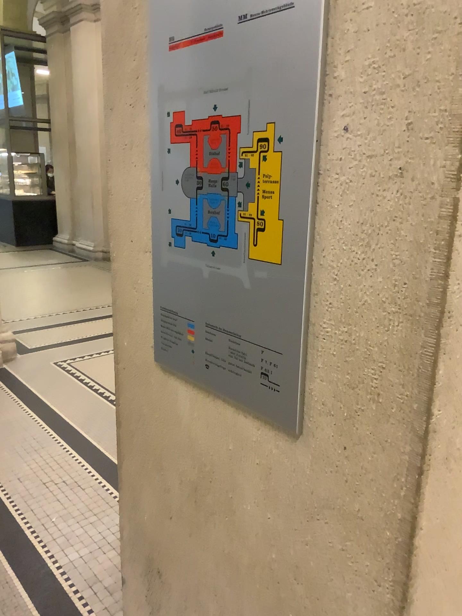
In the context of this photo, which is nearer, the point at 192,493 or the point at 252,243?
the point at 252,243

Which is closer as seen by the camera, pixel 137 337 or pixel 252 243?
pixel 252 243

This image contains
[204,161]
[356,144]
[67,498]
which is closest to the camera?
[356,144]

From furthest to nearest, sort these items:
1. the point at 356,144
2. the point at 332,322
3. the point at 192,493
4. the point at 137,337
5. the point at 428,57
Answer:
the point at 137,337 > the point at 192,493 > the point at 332,322 > the point at 356,144 > the point at 428,57

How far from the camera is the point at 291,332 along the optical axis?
80 cm

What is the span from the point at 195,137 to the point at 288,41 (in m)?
0.25

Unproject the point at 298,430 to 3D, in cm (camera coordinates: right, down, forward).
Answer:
(11, 21, 84)

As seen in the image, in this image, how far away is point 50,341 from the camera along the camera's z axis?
4.73 metres

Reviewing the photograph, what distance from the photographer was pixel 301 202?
747 millimetres

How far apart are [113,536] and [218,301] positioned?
1.76 metres

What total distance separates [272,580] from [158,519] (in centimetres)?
39

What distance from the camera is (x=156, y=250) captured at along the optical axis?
1.06 metres

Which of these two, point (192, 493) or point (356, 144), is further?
point (192, 493)

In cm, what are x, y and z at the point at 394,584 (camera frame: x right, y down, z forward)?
(24, 41, 74)

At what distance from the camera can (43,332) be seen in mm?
4895

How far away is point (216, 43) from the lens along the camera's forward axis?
83cm

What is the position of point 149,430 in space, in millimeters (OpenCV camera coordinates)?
(-192, 308, 1221)

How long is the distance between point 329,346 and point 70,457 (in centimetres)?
251

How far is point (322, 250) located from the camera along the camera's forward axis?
744mm

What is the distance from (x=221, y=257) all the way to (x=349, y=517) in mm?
467

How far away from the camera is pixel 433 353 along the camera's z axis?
0.64 meters

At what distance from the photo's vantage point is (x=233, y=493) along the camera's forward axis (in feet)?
3.28

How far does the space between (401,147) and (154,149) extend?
540 mm
